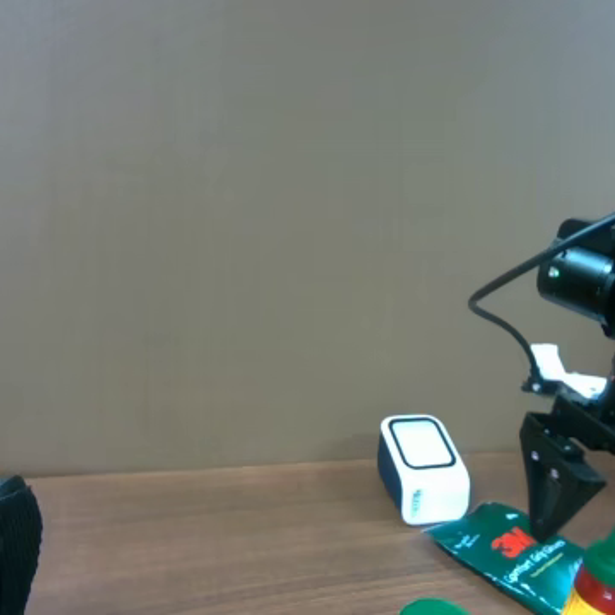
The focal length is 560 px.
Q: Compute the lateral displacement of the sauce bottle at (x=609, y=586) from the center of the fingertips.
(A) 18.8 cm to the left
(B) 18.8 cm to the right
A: B
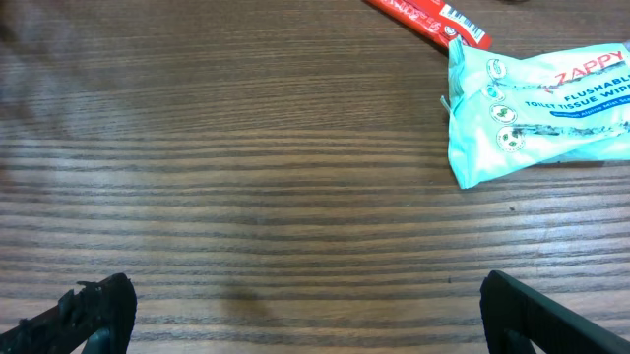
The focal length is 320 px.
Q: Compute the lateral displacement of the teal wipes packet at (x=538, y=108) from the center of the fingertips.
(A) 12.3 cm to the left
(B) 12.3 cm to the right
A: B
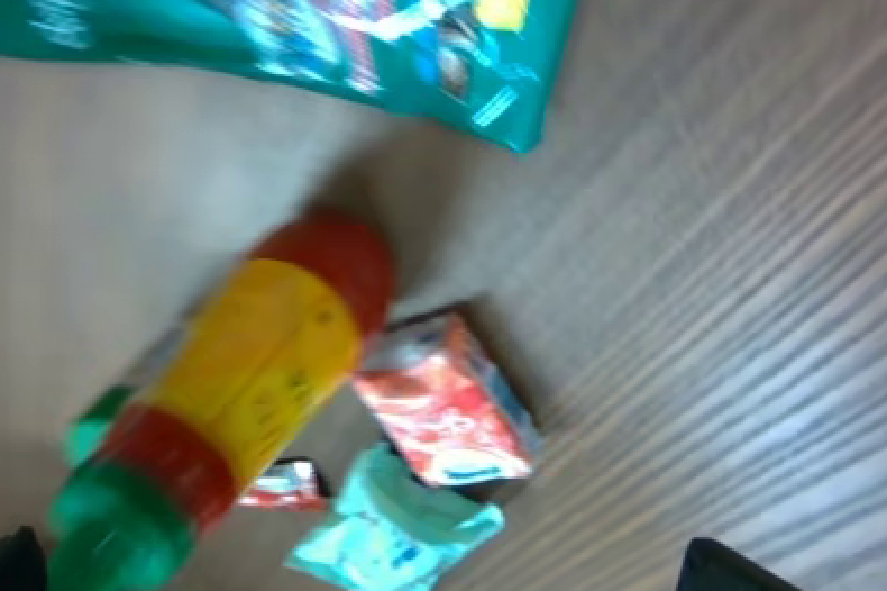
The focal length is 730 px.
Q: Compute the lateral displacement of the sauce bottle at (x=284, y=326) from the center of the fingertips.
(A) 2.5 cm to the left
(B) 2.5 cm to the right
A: A
